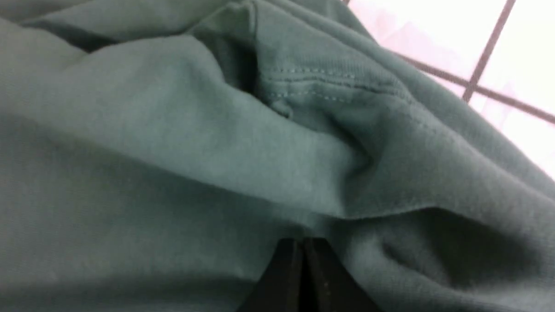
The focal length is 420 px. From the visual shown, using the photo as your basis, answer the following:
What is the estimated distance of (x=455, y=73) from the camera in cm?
14.3

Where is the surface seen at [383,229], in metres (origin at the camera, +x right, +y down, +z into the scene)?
(0.028, 0.020, 0.111)

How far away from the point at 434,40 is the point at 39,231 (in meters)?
0.144

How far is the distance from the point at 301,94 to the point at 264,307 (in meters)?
0.057

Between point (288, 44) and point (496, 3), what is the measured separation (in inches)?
3.37

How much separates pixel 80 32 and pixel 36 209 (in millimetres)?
56

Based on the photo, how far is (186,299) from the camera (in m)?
0.124

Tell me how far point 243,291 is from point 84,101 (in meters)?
0.069

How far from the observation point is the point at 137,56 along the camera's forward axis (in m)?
0.115

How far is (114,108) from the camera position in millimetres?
112

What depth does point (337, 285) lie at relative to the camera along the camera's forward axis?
0.087 metres

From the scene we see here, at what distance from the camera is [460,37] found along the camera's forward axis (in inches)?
5.71

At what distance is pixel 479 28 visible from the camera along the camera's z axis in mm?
144

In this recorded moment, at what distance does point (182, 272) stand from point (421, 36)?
0.112 metres

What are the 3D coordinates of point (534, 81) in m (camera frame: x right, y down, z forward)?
(0.086, -0.025, 0.139)

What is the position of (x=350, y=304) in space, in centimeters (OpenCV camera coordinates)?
(1.4, 2.8, 8.0)

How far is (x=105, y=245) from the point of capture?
12.8 cm

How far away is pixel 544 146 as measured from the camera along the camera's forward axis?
0.441 feet
